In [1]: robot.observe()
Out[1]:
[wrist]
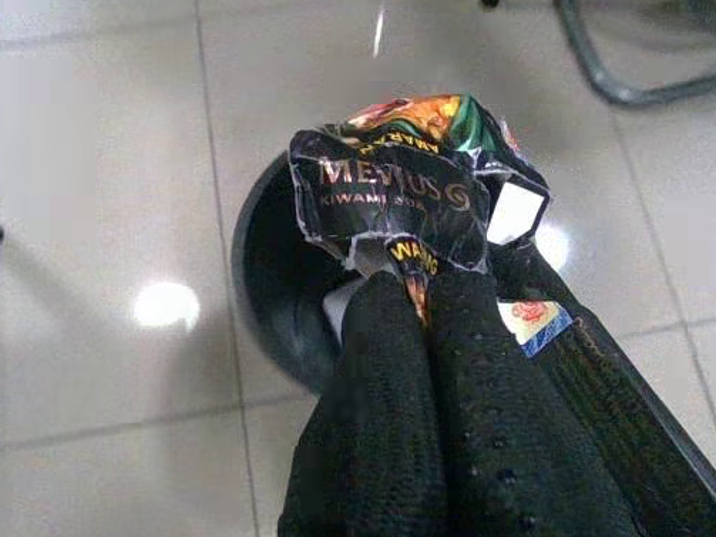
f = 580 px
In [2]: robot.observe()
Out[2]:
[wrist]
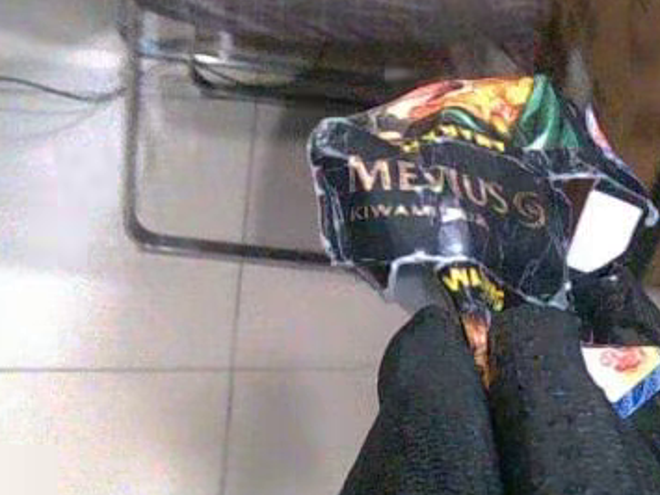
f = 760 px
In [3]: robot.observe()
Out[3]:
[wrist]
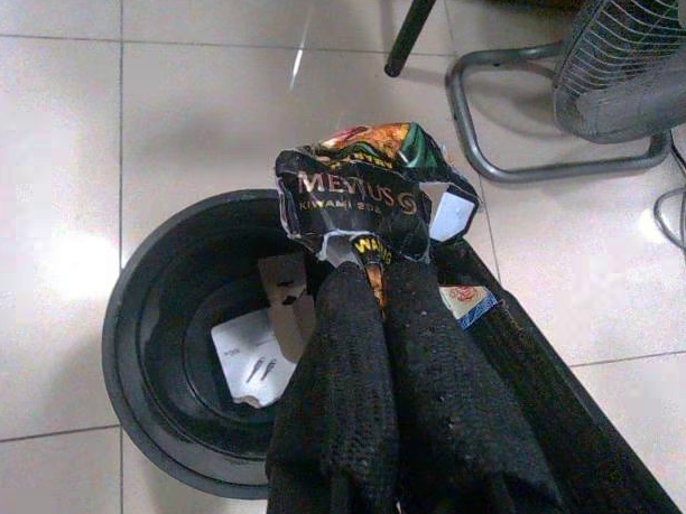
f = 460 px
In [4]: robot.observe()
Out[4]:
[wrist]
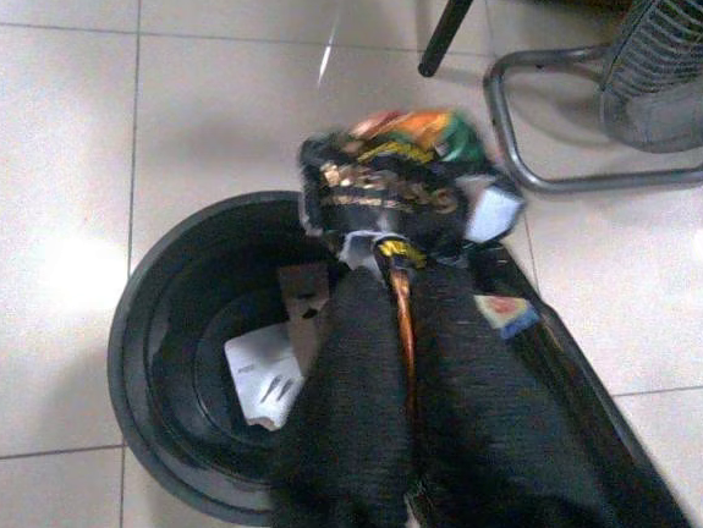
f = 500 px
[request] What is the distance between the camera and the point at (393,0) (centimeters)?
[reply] 80.2 cm
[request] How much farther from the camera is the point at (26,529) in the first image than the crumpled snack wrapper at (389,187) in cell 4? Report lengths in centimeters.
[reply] 56.2 cm
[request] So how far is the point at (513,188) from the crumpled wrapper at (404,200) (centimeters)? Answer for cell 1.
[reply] 2.6 cm
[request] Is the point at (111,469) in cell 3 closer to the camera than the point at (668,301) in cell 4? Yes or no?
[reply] Yes
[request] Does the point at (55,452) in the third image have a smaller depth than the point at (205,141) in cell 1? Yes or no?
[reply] Yes
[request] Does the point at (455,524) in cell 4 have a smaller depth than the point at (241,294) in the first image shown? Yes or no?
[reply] Yes
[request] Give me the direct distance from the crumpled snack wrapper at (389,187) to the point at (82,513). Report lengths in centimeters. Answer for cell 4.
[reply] 61.0 cm
